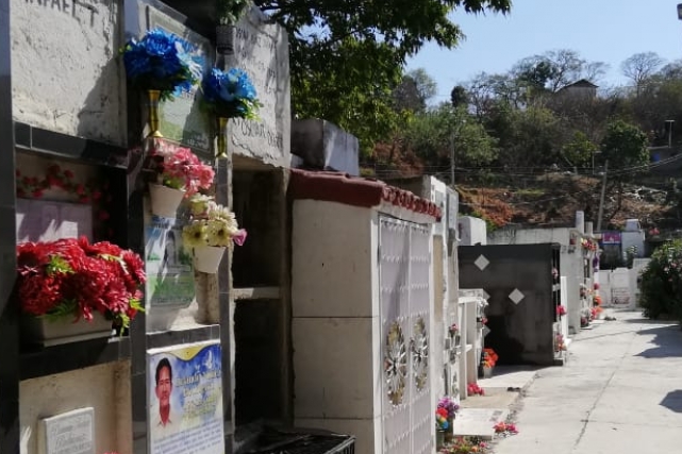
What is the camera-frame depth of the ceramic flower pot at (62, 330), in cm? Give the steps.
Edges: (22, 332), (113, 328)
Physical span across the line of sight ~ 38.2 cm
Apparent span = sqrt((113 - 22)**2 + (332 - 328)**2) = 91 px
Focal length ~ 900 px
Distance = focal length * physical span / apparent span = 900 * 38.2 / 91 = 377.8 cm
